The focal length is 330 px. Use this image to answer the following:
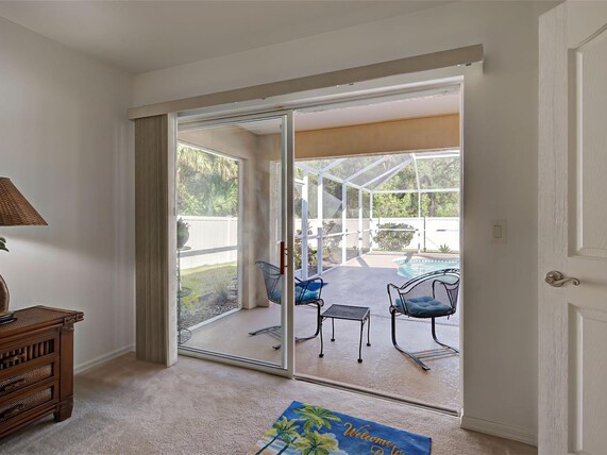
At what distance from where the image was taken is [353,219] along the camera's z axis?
7.40 m

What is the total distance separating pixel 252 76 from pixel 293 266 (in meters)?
1.54

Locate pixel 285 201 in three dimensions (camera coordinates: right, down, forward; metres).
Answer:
(-0.14, -0.21, 2.63)

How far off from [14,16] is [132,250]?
6.10 ft

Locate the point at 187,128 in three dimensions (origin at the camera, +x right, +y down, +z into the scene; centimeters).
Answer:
(-104, -90, 302)

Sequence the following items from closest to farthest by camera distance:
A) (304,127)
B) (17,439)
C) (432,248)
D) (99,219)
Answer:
(17,439), (99,219), (304,127), (432,248)

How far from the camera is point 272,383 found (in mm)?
2520

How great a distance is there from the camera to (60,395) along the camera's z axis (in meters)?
2.08

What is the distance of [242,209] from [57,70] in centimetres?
172

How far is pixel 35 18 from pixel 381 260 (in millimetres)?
6721

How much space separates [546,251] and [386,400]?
1.47m

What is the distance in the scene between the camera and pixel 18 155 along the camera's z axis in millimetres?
2345

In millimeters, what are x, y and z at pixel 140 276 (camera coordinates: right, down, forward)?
(-1436, 438, 2983)

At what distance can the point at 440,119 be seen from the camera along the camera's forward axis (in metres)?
3.75

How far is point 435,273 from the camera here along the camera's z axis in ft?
10.3

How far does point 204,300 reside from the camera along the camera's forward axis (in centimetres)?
312

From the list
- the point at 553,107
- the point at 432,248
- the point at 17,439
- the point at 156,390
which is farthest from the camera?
the point at 432,248

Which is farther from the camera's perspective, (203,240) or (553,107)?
(203,240)

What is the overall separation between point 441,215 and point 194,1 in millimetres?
6226

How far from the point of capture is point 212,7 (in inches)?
82.2

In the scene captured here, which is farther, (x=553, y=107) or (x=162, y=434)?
(x=162, y=434)

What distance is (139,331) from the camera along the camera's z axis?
2.98 m

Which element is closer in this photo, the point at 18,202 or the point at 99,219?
the point at 18,202
